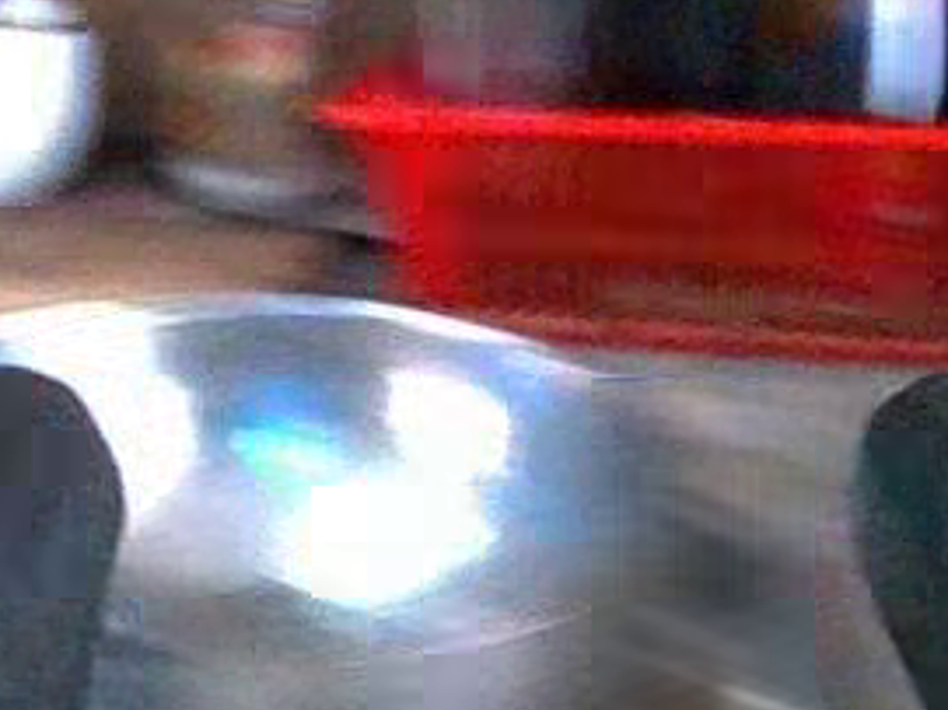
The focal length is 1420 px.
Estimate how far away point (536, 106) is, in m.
0.48
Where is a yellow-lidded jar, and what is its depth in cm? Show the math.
Position in the image: (246, 12)
Opposite edges: (154, 66), (328, 81)
Span in pixels = √((328 - 154)² + (81 - 66)²) = 175 px
Real span ≈ 7.7 cm
Depth = focal length × real span / span in pixels = 1420 × 7.7 / 175 = 62.5 cm
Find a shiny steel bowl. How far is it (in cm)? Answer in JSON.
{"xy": [393, 519], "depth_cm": 25.7}
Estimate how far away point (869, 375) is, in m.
0.45
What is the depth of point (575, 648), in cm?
20.4
